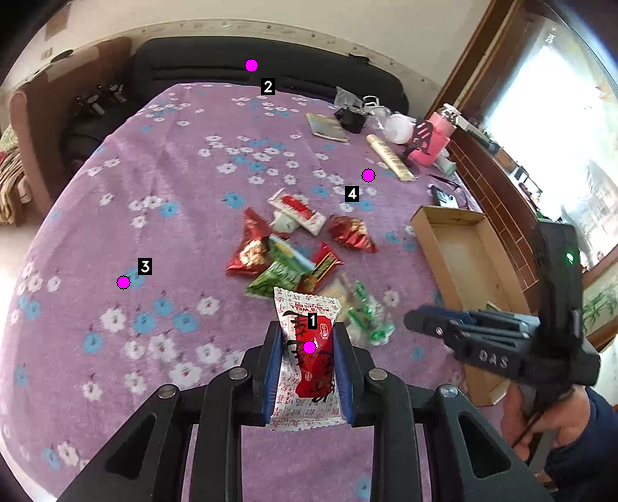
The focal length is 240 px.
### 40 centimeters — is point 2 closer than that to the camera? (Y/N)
N

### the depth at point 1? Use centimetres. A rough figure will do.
11

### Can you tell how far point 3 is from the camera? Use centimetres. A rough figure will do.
18

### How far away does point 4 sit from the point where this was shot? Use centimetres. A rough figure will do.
40

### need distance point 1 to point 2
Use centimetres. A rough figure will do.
152

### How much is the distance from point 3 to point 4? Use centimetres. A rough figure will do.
41

